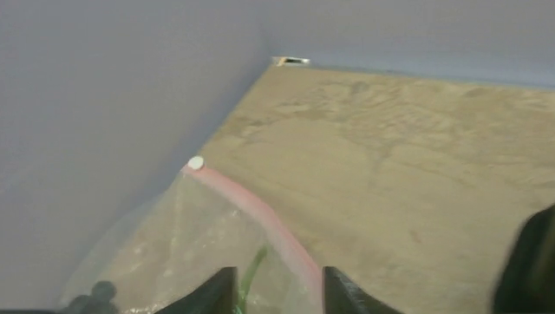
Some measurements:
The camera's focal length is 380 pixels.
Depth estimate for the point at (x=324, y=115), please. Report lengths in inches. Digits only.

17.2

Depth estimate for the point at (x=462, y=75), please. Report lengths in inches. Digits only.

15.9

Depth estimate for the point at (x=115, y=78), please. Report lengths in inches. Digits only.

15.6

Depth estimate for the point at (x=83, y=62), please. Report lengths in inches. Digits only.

14.5

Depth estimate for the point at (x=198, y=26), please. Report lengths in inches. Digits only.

18.2

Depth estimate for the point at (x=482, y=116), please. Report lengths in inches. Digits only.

14.1

